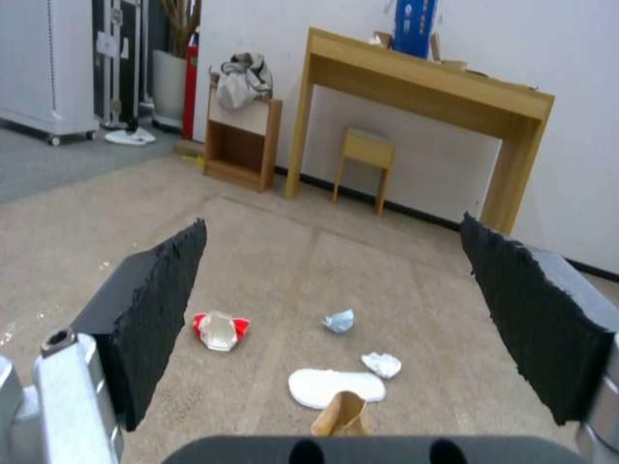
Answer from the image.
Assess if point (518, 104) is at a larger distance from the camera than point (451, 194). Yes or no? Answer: no
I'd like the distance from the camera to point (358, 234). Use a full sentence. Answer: The image puts point (358, 234) at a depth of 1.84 m.
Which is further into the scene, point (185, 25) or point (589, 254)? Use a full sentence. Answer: Between point (589, 254) and point (185, 25), the one that lies farther from the camera is point (185, 25).
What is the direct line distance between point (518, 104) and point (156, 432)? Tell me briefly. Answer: Straight-line distance, point (518, 104) to point (156, 432): 2.11 m.
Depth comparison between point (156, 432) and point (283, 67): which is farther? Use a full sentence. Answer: Of point (156, 432) and point (283, 67), the one farther from the camera is point (283, 67).
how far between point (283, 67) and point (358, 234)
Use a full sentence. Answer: In the real scene, point (283, 67) and point (358, 234) are separated by 1.20 m, point to point.
